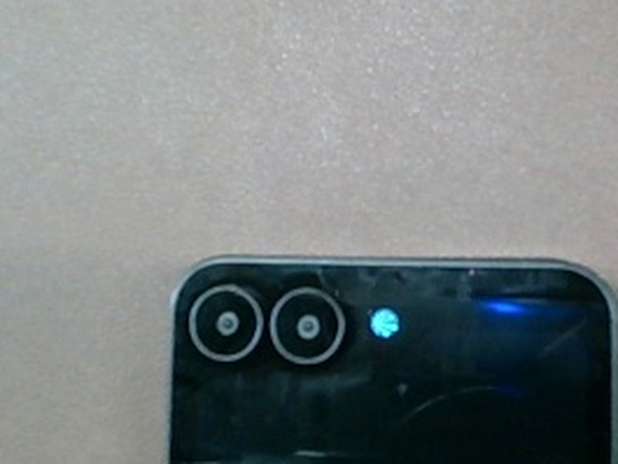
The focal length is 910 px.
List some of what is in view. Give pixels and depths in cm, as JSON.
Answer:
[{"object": "small dark grey flip phone", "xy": [395, 427], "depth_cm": 14.6}]

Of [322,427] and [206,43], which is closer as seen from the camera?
[322,427]

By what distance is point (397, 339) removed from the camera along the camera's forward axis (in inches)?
5.73

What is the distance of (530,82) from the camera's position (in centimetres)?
15.5

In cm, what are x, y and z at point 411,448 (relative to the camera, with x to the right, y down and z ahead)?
(1.7, 3.5, 14.5)

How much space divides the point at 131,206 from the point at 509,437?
0.082m

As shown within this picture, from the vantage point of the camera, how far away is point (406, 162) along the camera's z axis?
0.161 meters

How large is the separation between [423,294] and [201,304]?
0.036 meters

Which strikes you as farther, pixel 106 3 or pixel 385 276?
pixel 106 3

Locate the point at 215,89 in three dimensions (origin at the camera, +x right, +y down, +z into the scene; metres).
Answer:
(-0.017, -0.027, 0.172)

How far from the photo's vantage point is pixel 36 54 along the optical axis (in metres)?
0.183

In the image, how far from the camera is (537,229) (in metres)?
0.154

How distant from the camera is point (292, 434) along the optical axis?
149mm

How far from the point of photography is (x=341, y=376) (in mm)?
147

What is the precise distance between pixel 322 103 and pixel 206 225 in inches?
1.23

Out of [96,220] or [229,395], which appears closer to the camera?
[229,395]

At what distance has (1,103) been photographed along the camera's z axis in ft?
0.607

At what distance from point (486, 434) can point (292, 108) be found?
6.8 centimetres
